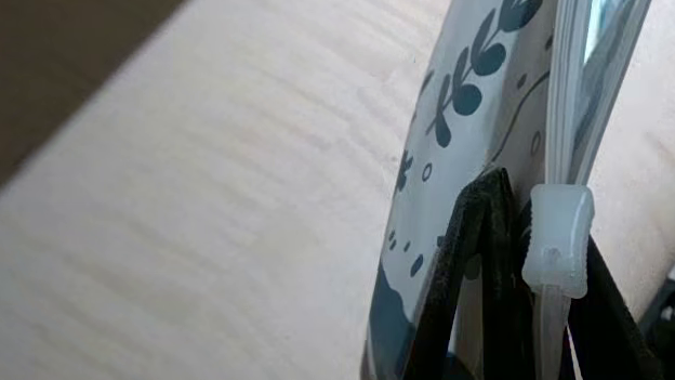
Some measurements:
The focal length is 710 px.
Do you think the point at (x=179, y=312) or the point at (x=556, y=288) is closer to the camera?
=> point at (x=556, y=288)
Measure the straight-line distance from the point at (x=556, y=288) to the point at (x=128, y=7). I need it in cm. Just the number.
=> 22.8
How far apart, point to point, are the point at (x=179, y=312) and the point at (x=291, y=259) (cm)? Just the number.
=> 4.0
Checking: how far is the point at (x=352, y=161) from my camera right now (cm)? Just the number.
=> 25.4
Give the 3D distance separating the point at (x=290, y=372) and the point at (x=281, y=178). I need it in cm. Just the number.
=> 6.7
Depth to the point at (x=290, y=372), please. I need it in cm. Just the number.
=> 23.5
